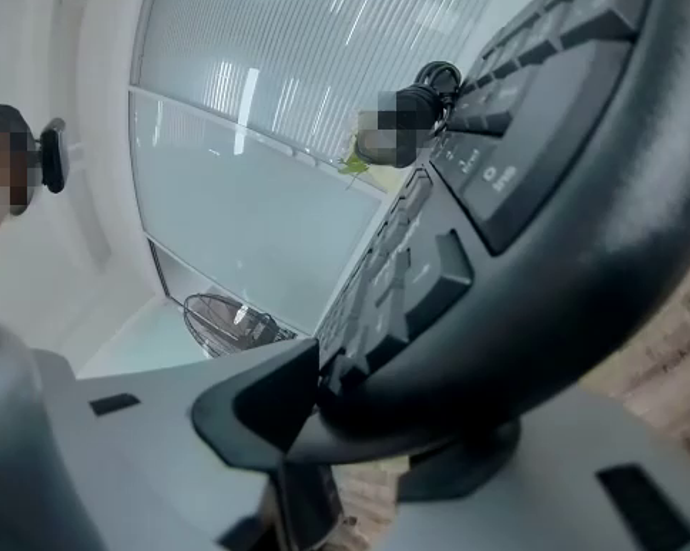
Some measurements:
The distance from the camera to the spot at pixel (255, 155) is 0.73 metres.
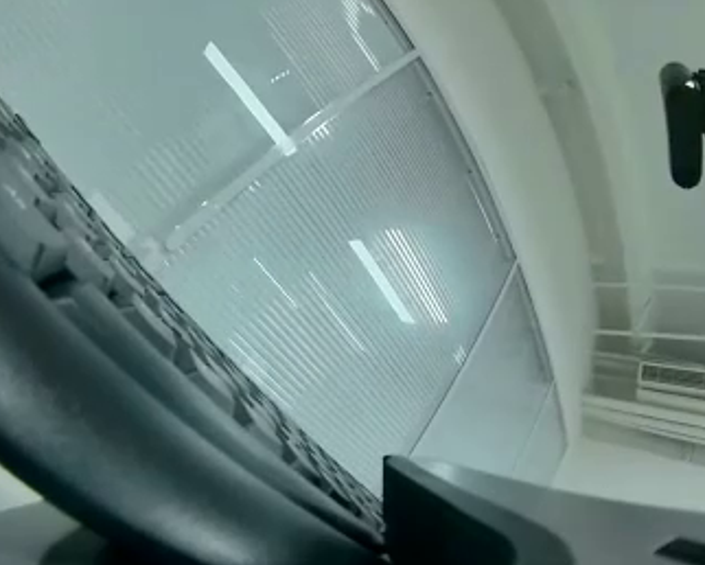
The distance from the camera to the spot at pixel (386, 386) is 1.05 metres.
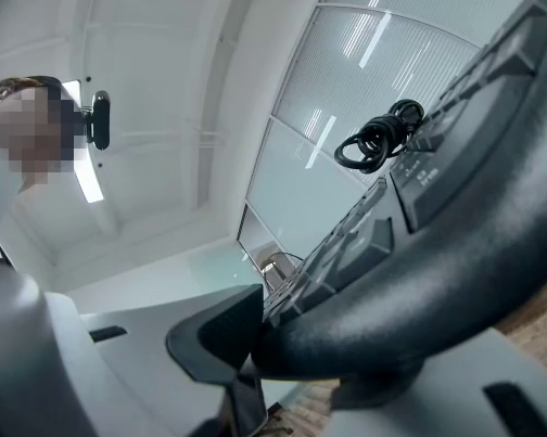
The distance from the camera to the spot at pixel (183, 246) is 2.48 metres.
